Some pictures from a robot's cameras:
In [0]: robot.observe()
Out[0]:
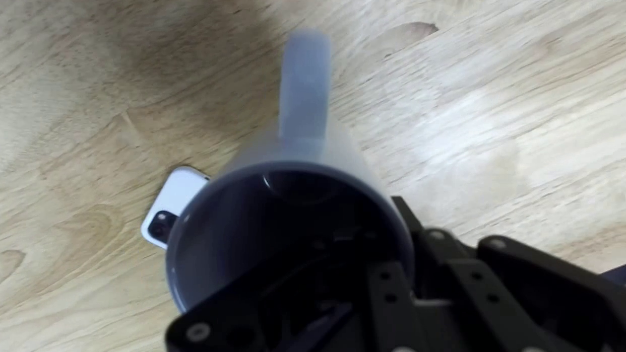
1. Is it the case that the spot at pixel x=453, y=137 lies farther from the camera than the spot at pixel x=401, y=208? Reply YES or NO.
YES
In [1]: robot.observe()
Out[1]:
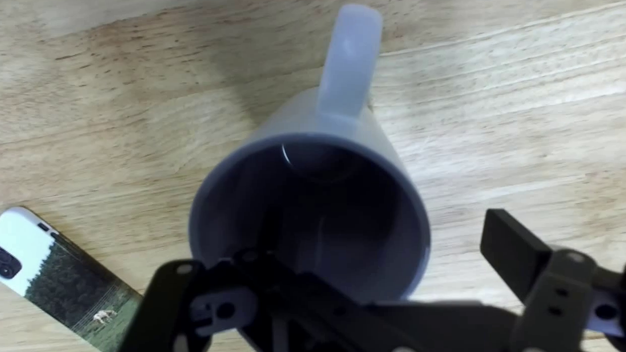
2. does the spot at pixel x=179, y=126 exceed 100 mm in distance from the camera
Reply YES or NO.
YES
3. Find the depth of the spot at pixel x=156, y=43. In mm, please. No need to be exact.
Close to 230 mm.
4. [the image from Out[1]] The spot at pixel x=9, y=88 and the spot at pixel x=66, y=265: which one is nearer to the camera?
I'd say the spot at pixel x=9, y=88.
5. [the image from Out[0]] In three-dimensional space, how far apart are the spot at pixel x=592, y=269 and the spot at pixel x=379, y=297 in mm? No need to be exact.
My estimate is 361 mm.
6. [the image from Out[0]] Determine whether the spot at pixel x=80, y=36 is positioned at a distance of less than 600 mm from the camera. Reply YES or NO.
YES
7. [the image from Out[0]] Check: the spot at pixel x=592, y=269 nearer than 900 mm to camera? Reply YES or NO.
YES
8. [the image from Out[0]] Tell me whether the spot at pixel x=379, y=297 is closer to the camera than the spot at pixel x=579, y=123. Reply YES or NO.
YES
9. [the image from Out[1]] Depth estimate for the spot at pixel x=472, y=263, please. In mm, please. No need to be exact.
Roughly 277 mm from the viewpoint.
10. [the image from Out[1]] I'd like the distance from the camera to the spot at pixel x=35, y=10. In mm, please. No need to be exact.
Roughly 229 mm from the viewpoint.
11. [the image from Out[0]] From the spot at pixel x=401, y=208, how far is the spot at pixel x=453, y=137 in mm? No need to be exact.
Just about 158 mm.
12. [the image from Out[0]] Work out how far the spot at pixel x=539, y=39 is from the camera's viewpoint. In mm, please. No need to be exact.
Roughly 257 mm from the viewpoint.
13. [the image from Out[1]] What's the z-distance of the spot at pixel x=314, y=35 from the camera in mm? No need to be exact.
Looks like 221 mm.
